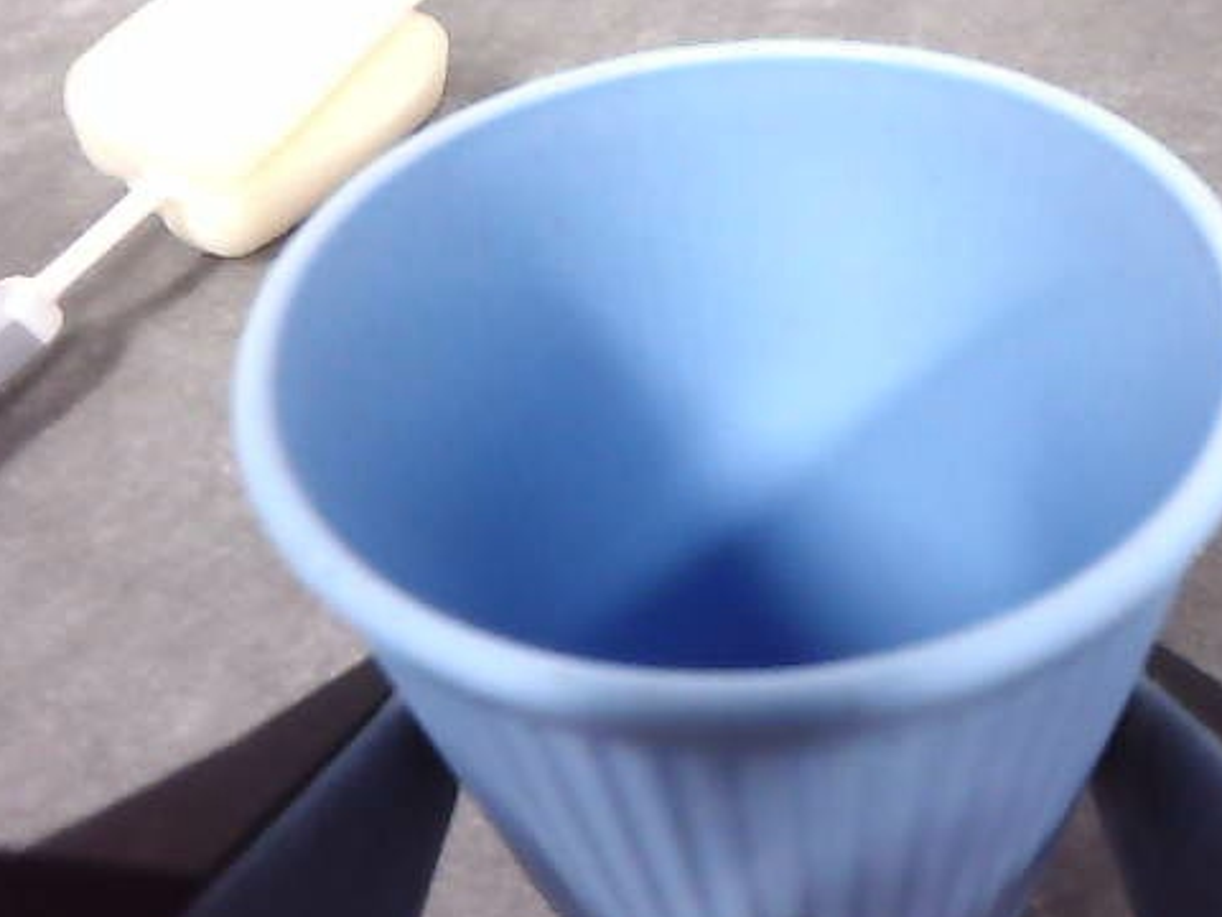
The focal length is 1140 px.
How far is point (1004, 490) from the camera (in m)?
0.12
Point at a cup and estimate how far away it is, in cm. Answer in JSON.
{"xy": [759, 396], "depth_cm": 13.1}
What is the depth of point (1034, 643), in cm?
6.2
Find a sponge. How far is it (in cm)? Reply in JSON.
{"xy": [263, 77], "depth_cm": 25.1}
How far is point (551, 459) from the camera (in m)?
0.12
